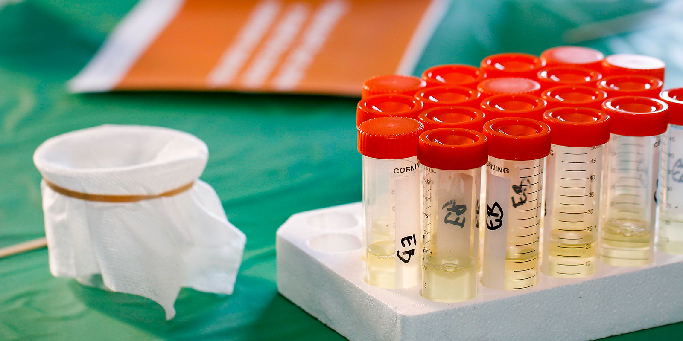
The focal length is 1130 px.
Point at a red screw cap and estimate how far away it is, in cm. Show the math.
Position in the image: (452, 118)
Opposite edges: (418, 117), (483, 119)
Size in pixels = √((483 - 418)² + (119 - 117)²) = 65 px
Actual size ≈ 3.5 cm
Depth = focal length · actual size / size in pixels = 1130 · 3.5 / 65 = 60.8 cm
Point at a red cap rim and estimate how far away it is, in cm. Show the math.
Position in the image: (452, 151)
Opposite edges: (418, 148), (486, 151)
Size in pixels = √((486 - 418)² + (151 - 148)²) = 68 px
Actual size ≈ 3.4 cm
Depth = focal length · actual size / size in pixels = 1130 · 3.4 / 68 = 56.5 cm
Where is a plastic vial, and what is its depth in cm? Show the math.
Position in the image: (450, 211)
Opposite edges: (449, 301), (453, 128)
Size in pixels = √((453 - 449)² + (301 - 128)²) = 173 px
Actual size ≈ 9.0 cm
Depth = focal length · actual size / size in pixels = 1130 · 9.0 / 173 = 58.8 cm
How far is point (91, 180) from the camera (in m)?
0.647
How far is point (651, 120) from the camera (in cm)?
60.4
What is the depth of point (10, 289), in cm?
70.8
